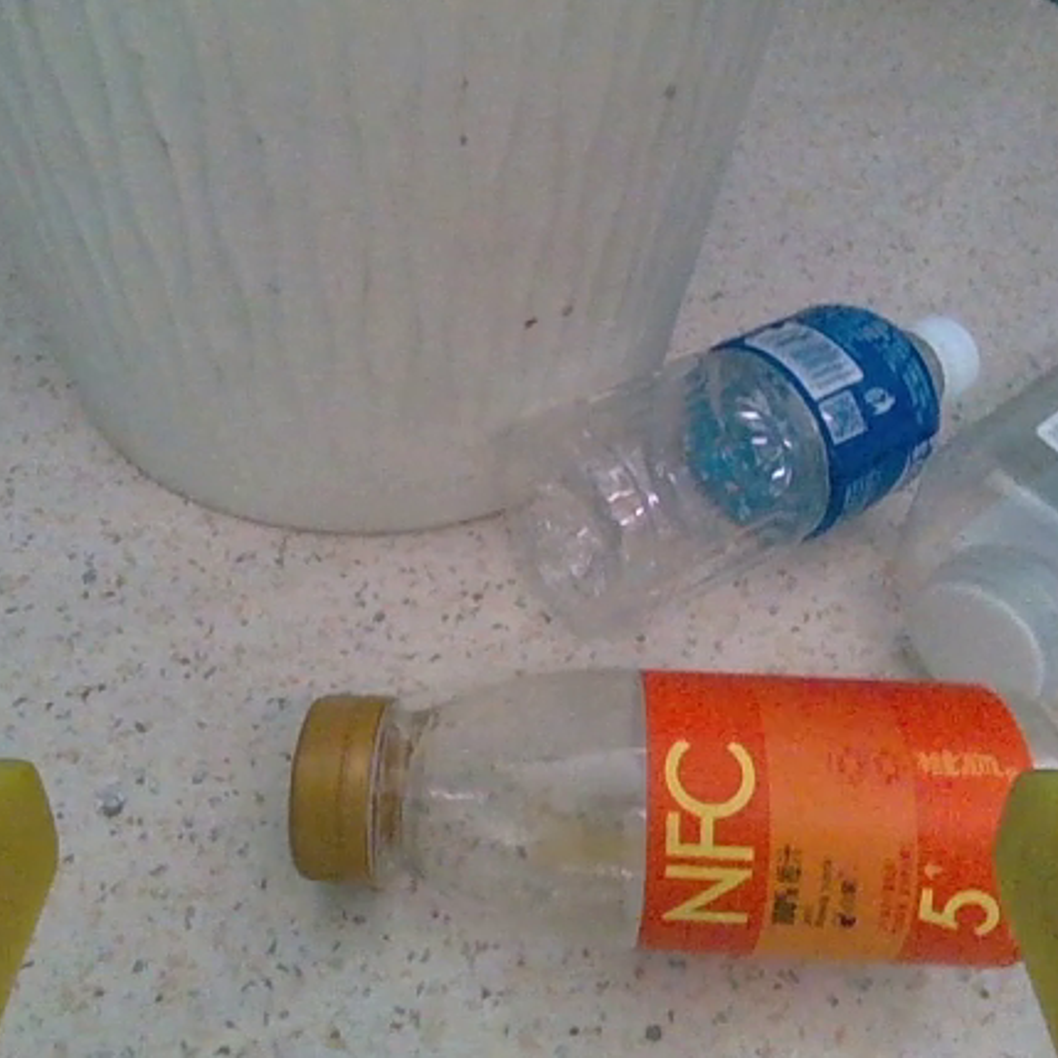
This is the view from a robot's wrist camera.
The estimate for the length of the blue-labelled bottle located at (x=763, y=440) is 16 centimeters.
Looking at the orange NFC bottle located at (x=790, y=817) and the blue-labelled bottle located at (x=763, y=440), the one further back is the blue-labelled bottle.
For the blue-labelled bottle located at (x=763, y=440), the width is 6 centimeters.
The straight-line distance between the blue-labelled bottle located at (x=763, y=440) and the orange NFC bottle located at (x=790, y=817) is 10 centimeters.
